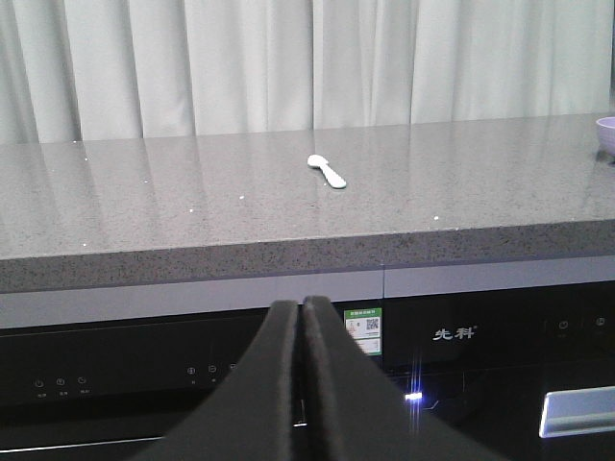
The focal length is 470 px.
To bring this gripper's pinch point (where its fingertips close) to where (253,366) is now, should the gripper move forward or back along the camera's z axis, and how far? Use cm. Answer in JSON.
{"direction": "back", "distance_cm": 3.5}

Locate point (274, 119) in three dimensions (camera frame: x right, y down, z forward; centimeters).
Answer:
(-5.1, -21.4, 111.7)

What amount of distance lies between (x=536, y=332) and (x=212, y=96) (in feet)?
2.641

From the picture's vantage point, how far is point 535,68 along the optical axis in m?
1.118

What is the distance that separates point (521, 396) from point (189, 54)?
0.891m

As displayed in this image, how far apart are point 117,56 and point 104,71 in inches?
1.81

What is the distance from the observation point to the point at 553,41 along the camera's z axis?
3.629 feet

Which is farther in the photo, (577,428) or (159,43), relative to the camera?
(159,43)

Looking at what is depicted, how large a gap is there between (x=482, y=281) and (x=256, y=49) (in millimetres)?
736

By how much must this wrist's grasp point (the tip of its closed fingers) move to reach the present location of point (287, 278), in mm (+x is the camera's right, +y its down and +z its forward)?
(-10, 46, 421)

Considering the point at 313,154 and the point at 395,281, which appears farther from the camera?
the point at 313,154

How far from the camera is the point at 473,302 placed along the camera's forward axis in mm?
574

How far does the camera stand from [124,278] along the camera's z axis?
52.1 cm

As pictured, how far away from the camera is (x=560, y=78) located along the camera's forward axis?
3.726ft

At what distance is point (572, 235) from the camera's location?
53.2cm

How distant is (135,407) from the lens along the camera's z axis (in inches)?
23.25

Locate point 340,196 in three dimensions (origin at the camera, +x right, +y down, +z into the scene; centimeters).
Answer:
(6.0, -2.0, 64.4)

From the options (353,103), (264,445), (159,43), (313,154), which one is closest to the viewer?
(264,445)

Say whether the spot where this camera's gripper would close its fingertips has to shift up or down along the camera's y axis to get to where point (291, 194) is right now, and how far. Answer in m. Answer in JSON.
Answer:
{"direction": "up", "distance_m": 0.053}

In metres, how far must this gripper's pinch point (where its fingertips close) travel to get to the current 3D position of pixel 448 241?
0.438

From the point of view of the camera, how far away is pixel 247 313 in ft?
1.829

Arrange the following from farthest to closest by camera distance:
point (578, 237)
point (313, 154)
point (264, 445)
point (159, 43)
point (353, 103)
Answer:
point (353, 103) → point (159, 43) → point (313, 154) → point (578, 237) → point (264, 445)

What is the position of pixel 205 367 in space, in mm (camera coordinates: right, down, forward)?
(-109, 188, 578)

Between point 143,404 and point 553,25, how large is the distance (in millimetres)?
1135

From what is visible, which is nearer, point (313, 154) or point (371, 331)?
point (371, 331)

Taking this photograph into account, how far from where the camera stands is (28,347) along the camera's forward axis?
548 mm

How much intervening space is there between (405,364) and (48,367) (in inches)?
16.65
